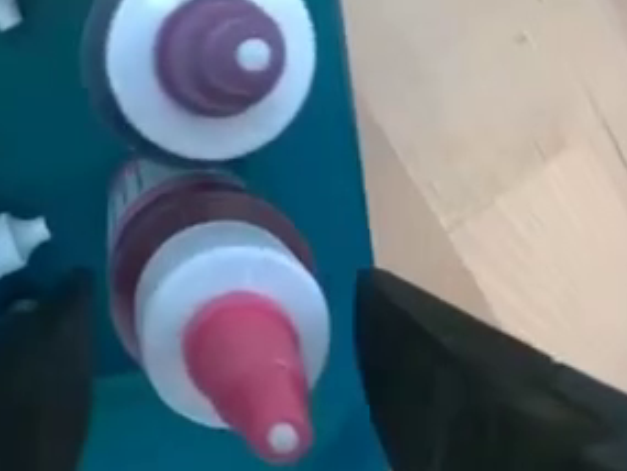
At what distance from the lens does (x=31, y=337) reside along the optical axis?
0.07 metres

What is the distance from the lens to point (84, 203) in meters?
0.18

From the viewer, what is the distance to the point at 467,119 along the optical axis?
0.20 meters

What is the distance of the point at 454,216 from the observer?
210 mm

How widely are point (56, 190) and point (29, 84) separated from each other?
28 millimetres

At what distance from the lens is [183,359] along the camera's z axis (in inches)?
3.36

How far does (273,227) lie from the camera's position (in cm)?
10.0

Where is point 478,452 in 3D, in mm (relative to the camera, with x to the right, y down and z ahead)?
(16, 22, 78)

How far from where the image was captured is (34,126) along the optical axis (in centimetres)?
17.1

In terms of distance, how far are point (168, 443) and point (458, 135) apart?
11.5 cm

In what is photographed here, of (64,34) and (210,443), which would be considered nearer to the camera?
(210,443)

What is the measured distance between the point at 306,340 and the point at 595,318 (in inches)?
6.37

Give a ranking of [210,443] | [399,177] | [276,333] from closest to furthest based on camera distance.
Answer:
[276,333] < [210,443] < [399,177]

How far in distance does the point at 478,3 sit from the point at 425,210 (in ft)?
0.18

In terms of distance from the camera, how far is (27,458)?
0.07m

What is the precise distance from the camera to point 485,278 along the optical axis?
0.22 m

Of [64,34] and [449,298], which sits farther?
[449,298]

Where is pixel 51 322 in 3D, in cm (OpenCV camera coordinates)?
(-3.1, 1.0, 8.0)

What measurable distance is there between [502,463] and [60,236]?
0.14m

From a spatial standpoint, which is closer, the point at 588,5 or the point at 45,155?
the point at 45,155

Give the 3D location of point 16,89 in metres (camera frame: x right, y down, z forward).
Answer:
(-0.075, -0.037, 0.168)

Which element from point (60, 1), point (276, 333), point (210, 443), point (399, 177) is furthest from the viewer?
point (399, 177)
